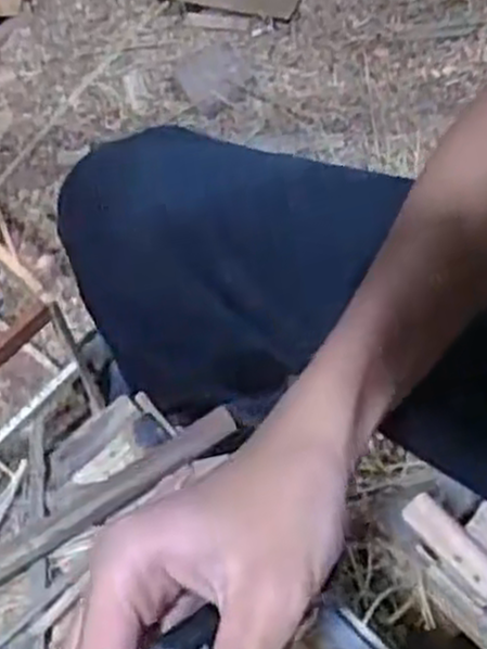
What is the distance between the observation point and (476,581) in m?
0.587

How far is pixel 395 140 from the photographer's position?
1.036 meters

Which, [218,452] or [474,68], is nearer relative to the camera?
[218,452]

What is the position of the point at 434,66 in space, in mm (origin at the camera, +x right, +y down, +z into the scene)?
(251, -339, 1047)

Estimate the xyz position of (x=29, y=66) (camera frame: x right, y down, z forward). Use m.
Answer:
(-0.301, -0.364, 1.156)

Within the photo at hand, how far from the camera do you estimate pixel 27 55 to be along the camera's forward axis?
3.819 feet

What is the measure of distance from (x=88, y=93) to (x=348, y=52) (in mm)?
354

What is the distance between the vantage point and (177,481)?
57.2cm

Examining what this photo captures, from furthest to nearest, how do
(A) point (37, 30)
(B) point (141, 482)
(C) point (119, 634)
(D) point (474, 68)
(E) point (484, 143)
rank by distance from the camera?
(A) point (37, 30) > (D) point (474, 68) > (B) point (141, 482) > (E) point (484, 143) > (C) point (119, 634)

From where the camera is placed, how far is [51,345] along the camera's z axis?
94.9 cm

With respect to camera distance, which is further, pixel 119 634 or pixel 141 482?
pixel 141 482

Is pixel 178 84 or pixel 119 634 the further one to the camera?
pixel 178 84

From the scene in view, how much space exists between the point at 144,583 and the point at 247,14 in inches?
38.56

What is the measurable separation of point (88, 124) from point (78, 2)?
21.5cm

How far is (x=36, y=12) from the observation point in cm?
117.6

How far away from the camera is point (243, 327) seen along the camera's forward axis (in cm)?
57.2

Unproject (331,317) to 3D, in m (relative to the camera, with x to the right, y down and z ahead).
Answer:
(0.061, -0.006, 0.576)

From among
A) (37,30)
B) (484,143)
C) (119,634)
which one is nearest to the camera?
(119,634)

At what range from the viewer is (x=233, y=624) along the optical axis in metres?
0.268

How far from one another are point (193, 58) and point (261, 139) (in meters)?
0.169

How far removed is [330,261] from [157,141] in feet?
0.458

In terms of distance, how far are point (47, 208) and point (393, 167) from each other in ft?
1.436

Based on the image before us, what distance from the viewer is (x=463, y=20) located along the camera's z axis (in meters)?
1.051
